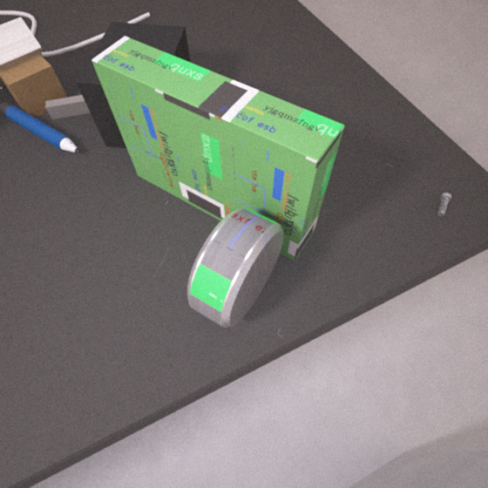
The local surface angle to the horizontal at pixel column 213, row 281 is 43 degrees.
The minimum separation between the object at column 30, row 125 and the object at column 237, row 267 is 8.1 inches.
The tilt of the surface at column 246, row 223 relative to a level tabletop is 20 degrees.
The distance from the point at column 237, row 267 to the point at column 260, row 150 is 3.0 inches.
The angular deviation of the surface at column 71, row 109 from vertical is 0 degrees.
